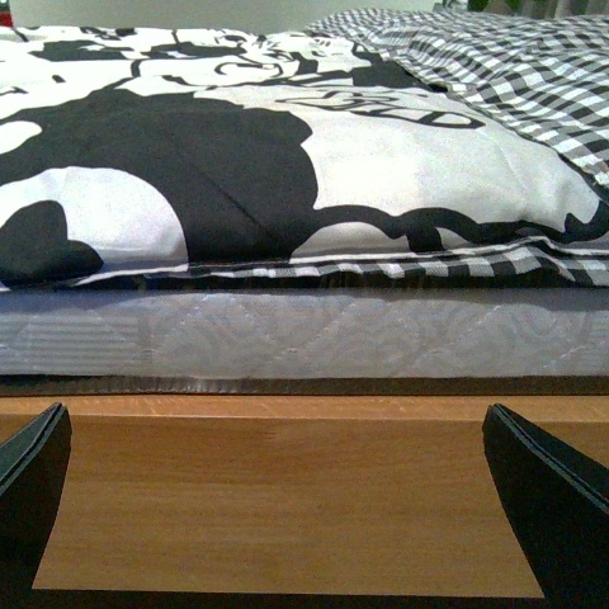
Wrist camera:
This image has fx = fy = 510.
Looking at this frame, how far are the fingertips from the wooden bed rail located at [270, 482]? Approximately 0.181 m
